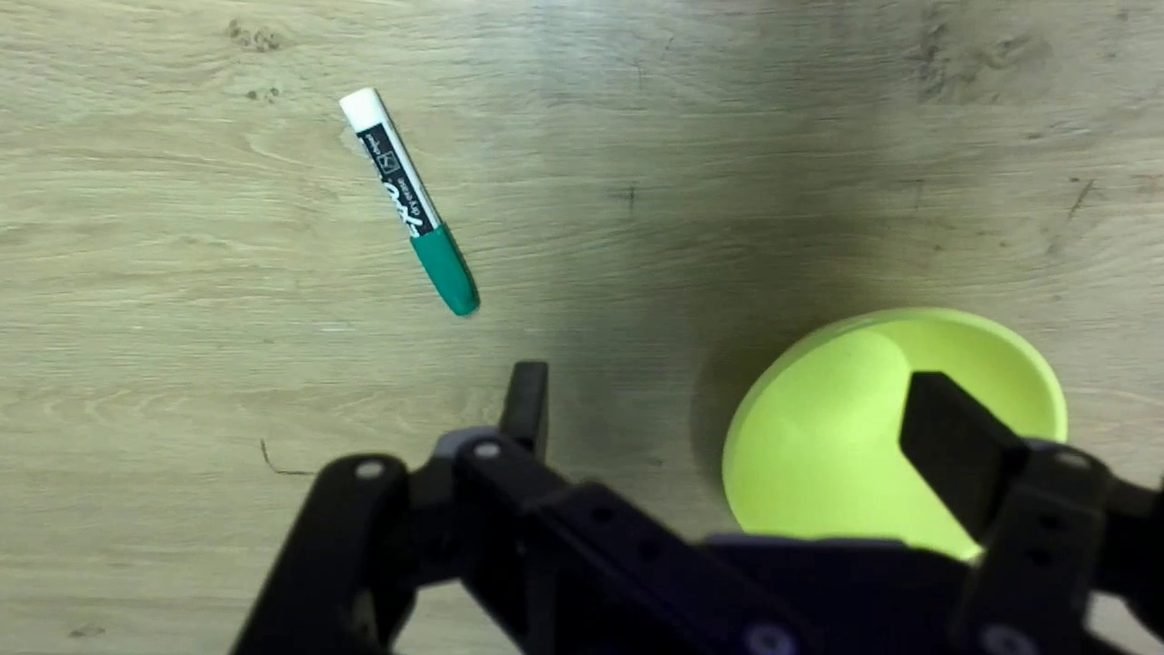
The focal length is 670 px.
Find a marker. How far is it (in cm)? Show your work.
Pixel: (361, 105)
Opposite edges: (355, 92), (468, 313)
Apparent size = sqrt((468 - 355)^2 + (313 - 92)^2) = 248 px
Real size ≈ 13.0 cm
Distance = focal length * real size / apparent size = 670 * 13.0 / 248 = 35.1 cm
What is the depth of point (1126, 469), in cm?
43.2
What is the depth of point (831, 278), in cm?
38.0
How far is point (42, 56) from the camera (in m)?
0.34
